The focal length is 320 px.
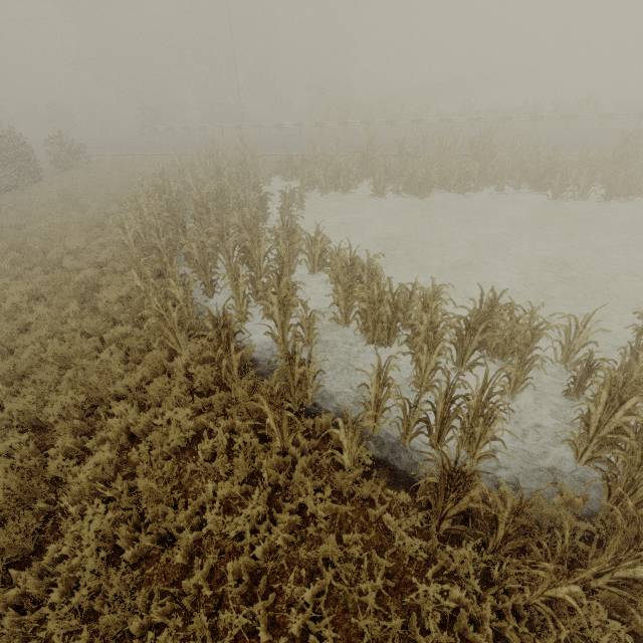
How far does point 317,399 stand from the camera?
6352 millimetres

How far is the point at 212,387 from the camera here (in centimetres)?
642

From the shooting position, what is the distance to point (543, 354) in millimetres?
7395

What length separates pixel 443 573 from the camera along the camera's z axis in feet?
12.3

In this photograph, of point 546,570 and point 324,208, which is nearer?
point 546,570

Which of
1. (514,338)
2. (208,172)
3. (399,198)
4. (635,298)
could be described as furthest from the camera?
(399,198)

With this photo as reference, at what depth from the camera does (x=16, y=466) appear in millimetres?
5098

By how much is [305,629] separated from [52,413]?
546cm

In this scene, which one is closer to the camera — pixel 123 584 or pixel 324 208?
pixel 123 584

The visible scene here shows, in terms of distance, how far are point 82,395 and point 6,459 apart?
4.40 ft

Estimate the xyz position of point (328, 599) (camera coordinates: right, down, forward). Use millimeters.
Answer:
(79, 3377, 3908)

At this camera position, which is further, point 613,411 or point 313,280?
point 313,280

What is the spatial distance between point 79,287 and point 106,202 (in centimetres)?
754

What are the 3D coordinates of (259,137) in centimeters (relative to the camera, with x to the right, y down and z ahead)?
(-529, -1580, 2755)

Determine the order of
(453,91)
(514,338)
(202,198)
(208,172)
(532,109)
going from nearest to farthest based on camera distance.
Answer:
(514,338) → (202,198) → (208,172) → (532,109) → (453,91)

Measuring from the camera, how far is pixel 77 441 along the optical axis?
18.6 ft

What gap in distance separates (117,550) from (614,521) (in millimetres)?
6683

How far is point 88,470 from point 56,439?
114 cm

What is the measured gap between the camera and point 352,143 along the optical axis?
2272cm

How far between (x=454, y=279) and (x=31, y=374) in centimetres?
1128

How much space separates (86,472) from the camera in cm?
477

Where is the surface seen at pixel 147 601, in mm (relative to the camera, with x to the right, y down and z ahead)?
(-2043, 3279, 3768)
